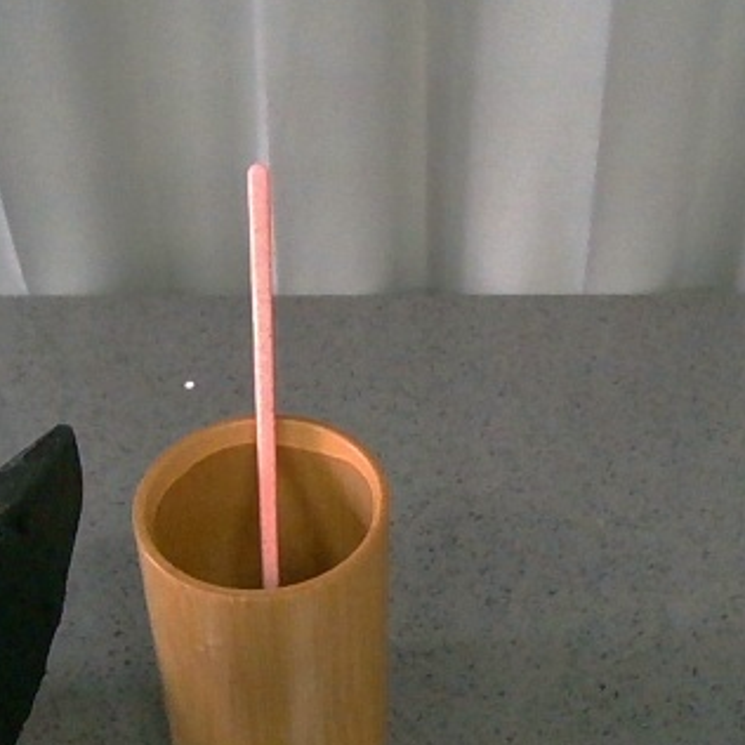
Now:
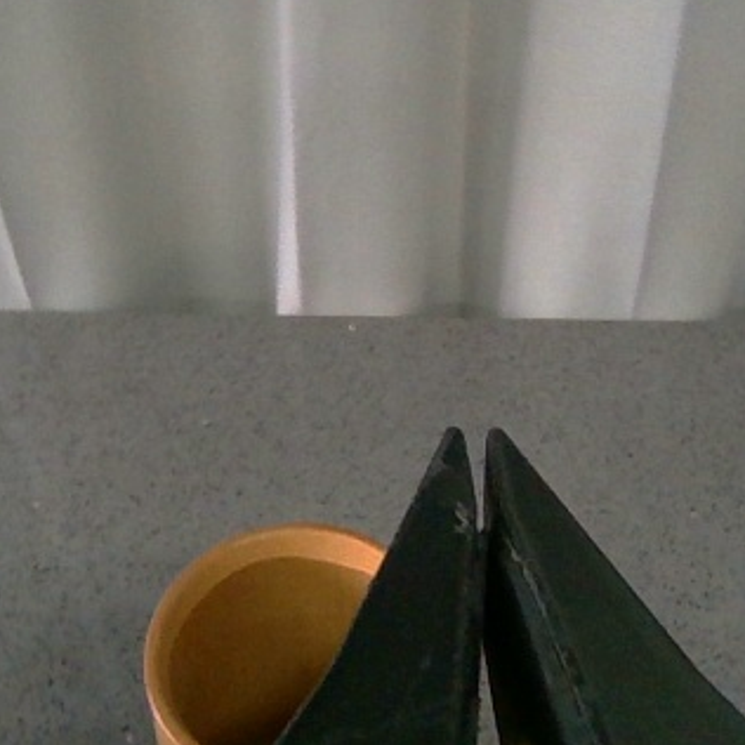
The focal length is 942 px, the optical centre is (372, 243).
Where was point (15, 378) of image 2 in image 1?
[14, 352]
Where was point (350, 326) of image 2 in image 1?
[323, 303]
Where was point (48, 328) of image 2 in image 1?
[44, 310]
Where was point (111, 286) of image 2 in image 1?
[103, 271]
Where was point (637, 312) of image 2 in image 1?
[588, 287]
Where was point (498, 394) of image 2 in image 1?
[459, 358]
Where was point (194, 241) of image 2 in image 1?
[179, 230]
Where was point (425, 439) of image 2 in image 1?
[391, 396]
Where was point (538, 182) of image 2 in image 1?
[492, 166]
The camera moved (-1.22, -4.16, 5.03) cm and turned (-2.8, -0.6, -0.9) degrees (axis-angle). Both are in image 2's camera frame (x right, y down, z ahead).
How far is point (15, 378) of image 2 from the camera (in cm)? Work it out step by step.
Same point in image 1: (14, 352)
Lens distortion: small
Corrected for the turn = (14, 352) rotated by (2.8, 0.6, 0.9) degrees = (25, 300)
Parallax in y = 300 - 378 = -78 px
Pixels from centre = 300 - 243 = 57 px
Depth = (focal length * move down - pixels from centre * move ahead) / parallax = (942 * (-4.16) - 57 * 5.03) / (-78) = (-3918.72 - 286.71) / (-78) = -4205.43 / (-78) = 53.9 cm
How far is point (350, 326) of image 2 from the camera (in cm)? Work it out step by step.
Same point in image 1: (323, 303)
Lens distortion: small
Corrected for the turn = (323, 303) rotated by (2.8, 0.6, 0.9) degrees = (332, 256)
Parallax in y = 256 - 326 = -70 px
Pixels from centre = 256 - 243 = 13 px
Depth = (focal length * move down - pixels from centre * move ahead) / parallax = (942 * (-4.16) - 13 * 5.03) / (-70) = (-3918.72 - 65.39) / (-70) = -3984.11 / (-70) = 56.9 cm
